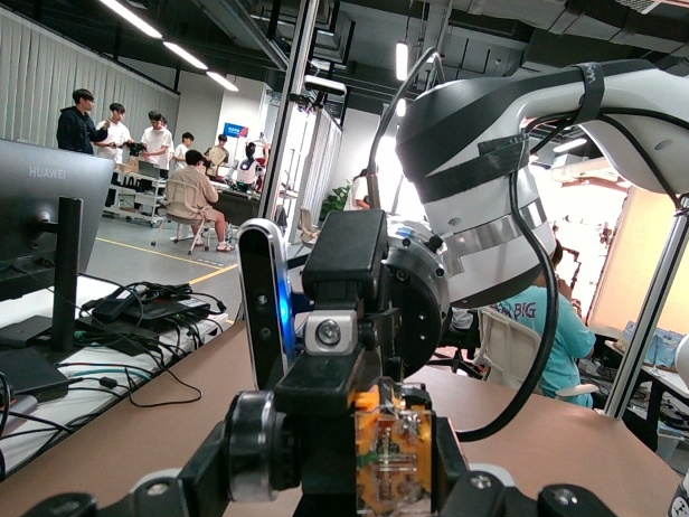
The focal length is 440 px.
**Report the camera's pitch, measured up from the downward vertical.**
Roughly 82°.

